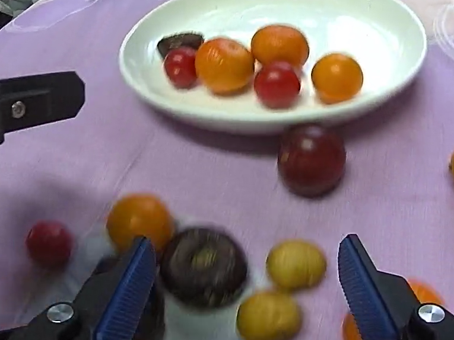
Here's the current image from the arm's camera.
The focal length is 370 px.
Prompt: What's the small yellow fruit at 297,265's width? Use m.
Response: 0.027 m

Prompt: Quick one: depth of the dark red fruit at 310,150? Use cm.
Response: 19.3 cm

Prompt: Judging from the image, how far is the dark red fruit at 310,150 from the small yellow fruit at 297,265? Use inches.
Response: 2.5 in

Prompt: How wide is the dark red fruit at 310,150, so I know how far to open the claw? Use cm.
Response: 3.7 cm

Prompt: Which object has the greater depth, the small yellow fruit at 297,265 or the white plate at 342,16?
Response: the white plate

